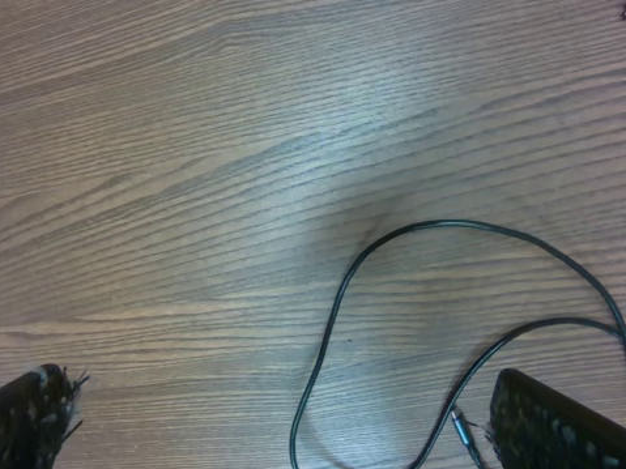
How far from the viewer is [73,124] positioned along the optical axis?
14.08 inches

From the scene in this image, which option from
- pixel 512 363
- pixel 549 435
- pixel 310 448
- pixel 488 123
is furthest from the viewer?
pixel 310 448

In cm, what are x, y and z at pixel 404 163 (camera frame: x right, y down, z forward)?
(7.0, -5.5, 33.4)

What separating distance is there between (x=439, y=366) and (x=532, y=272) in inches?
4.07

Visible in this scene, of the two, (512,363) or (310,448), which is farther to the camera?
(310,448)

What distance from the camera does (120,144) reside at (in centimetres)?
35.6

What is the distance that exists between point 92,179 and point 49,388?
325 millimetres

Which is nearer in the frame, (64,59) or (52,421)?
(52,421)

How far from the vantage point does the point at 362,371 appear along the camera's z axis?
0.36 m

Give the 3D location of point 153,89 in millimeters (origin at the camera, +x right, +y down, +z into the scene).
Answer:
(-134, -121, 346)

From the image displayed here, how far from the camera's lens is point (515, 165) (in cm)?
32.6

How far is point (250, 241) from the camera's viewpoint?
0.35m

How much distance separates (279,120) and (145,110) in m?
0.12

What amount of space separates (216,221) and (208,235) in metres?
0.01

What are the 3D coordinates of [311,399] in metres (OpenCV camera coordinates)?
(-0.002, 0.143, 0.368)

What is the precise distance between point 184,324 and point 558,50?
0.36 metres

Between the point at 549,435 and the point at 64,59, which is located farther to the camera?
the point at 64,59

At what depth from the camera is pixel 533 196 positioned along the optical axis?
0.33 meters

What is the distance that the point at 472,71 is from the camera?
320mm

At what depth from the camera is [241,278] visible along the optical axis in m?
0.36

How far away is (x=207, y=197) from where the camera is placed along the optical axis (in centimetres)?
35.4

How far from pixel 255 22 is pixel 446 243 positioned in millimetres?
230

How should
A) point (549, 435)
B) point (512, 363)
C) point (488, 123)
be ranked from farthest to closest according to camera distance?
point (512, 363) > point (488, 123) > point (549, 435)
